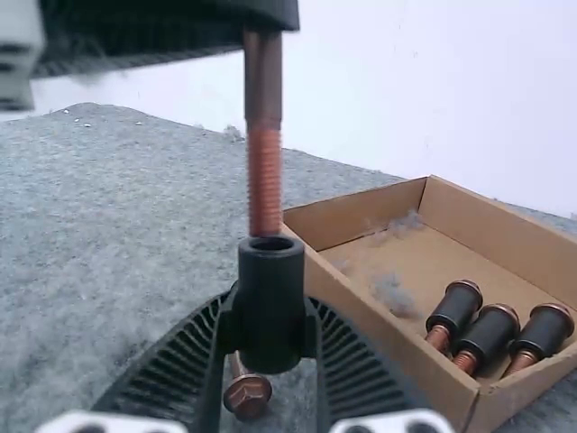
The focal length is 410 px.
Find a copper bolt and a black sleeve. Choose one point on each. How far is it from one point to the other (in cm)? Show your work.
Copper bolt: pixel (263, 153), depth ≈ 10.5 cm
Black sleeve: pixel (269, 302), depth ≈ 10.9 cm
Gap across the image ≈ 3.9 cm
Depth gap = 10.9 - 10.5 = 0.4 cm
Total distance = √(gap across the image² + depth gap²) = √(3.9² + 0.4²) = 3.9 cm
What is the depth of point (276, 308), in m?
0.110
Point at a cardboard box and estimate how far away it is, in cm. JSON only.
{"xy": [397, 335], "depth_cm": 16.8}
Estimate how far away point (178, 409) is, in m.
0.078
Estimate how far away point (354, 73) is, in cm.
43.6
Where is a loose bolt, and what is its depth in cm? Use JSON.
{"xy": [245, 391], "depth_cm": 17.1}
